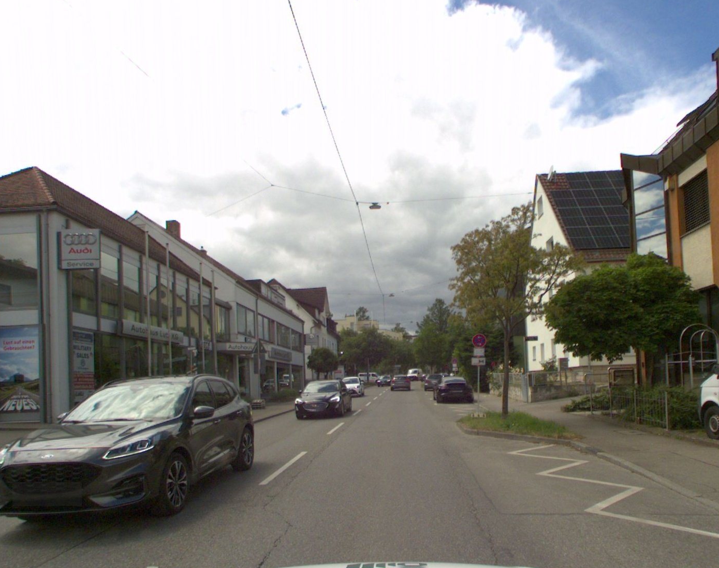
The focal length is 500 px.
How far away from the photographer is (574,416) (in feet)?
46.4

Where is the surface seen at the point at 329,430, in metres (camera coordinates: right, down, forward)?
(-0.80, 3.88, 13.05)

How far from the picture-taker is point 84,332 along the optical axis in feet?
54.9

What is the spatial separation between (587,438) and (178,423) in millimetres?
7895

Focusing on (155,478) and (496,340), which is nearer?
(155,478)

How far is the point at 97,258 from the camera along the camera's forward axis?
16.0 m

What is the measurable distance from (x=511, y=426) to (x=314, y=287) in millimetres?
56242

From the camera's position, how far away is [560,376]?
1016 inches

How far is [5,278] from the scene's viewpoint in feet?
90.7

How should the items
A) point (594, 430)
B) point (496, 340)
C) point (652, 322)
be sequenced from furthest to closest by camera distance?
point (496, 340), point (652, 322), point (594, 430)

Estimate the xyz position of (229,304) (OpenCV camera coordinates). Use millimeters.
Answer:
(-7967, 1396, 31450)

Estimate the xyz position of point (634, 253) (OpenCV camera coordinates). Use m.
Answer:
(7.80, -0.82, 14.27)

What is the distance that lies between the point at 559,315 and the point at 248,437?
9193mm

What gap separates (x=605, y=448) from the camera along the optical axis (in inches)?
332

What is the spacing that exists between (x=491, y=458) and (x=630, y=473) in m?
2.23

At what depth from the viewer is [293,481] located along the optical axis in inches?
268

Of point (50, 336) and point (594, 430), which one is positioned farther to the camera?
point (50, 336)

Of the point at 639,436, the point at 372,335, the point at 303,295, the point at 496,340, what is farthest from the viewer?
the point at 372,335

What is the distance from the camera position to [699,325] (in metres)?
12.5

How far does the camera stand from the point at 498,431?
1131 centimetres

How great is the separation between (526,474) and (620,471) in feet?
4.74

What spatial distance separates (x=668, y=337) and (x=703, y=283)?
7.43 ft

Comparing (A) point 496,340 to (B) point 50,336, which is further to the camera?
(A) point 496,340
